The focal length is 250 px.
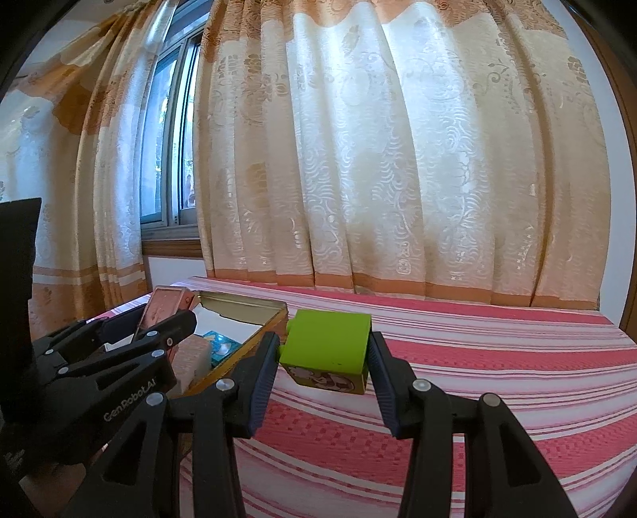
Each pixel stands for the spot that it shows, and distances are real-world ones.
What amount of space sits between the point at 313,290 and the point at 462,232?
0.345 m

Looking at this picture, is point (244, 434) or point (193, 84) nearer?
point (244, 434)

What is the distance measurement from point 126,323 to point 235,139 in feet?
1.664

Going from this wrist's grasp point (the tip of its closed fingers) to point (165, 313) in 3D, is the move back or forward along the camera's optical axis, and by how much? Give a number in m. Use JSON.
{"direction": "forward", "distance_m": 0.025}

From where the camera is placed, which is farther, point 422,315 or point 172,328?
point 422,315

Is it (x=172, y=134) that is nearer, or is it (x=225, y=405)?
(x=225, y=405)

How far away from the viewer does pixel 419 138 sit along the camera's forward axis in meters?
0.397

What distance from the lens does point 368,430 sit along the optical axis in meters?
0.185

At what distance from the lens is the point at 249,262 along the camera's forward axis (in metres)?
0.599

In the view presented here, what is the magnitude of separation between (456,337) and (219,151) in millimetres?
643

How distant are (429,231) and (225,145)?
50.8 centimetres

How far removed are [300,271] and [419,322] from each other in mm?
287

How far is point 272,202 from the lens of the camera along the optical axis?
521 millimetres

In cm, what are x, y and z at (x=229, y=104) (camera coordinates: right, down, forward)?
(-22.9, -42.3, 46.7)

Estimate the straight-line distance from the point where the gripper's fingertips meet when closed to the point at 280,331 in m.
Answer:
0.191

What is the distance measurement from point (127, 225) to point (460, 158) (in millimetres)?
1069

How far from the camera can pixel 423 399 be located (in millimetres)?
66

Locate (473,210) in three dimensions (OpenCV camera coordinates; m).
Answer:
(0.288, -0.122, 0.388)

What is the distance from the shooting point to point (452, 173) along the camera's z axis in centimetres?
39.0

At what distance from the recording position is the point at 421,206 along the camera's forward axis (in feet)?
1.407

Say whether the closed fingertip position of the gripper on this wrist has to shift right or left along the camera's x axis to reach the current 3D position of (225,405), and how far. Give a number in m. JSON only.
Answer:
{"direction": "left", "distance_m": 0.032}

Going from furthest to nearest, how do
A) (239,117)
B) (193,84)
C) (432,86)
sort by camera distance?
(193,84) > (239,117) > (432,86)

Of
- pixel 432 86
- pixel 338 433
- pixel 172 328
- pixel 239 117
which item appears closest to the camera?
pixel 172 328

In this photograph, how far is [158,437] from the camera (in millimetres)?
45

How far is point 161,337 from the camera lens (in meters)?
0.117

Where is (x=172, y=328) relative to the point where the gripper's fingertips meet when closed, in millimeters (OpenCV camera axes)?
(-96, -3, 4)

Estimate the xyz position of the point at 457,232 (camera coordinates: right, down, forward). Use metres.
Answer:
(0.265, -0.082, 0.420)
